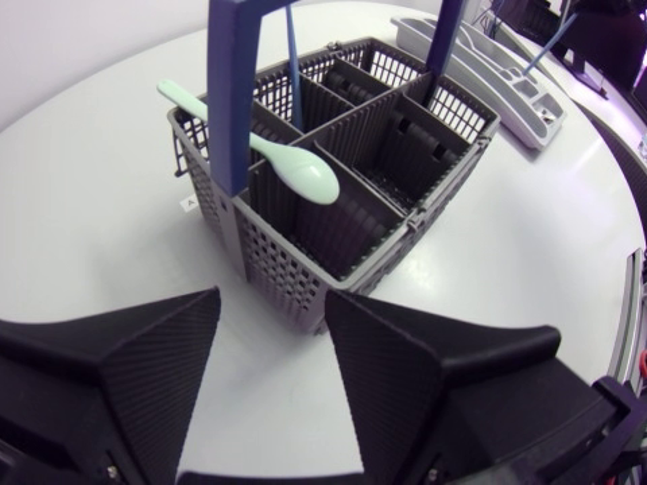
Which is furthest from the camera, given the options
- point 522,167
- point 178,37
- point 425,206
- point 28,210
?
point 178,37

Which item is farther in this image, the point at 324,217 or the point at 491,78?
the point at 491,78

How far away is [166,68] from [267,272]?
404mm

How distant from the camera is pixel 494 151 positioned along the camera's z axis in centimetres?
38.2

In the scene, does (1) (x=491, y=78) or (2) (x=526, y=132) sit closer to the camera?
(2) (x=526, y=132)

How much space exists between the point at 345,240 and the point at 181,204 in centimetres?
16.5

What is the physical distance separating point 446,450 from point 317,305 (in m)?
0.108

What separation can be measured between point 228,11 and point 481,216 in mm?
327

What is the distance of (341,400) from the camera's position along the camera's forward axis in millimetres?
208

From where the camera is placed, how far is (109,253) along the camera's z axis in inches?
8.92

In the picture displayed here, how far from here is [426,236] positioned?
11.39 inches

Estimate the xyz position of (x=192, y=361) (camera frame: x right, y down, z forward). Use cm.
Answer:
(-3.7, 3.6, 7.9)

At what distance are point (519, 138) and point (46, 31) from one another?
0.786m

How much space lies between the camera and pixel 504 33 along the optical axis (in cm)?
94.1

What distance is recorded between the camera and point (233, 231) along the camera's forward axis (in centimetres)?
16.7

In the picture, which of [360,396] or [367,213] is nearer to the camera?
[360,396]

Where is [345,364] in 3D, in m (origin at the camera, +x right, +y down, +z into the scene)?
(0.008, 0.039, 0.092)

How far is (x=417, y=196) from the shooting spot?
26.1 cm

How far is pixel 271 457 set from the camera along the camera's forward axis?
0.586 feet

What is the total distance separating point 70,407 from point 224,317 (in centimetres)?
20.0

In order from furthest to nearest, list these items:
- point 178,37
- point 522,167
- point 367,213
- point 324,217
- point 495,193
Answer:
point 178,37
point 522,167
point 495,193
point 324,217
point 367,213

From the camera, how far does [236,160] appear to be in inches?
4.67

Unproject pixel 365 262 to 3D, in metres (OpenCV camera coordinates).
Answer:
(0.018, 0.009, 0.131)
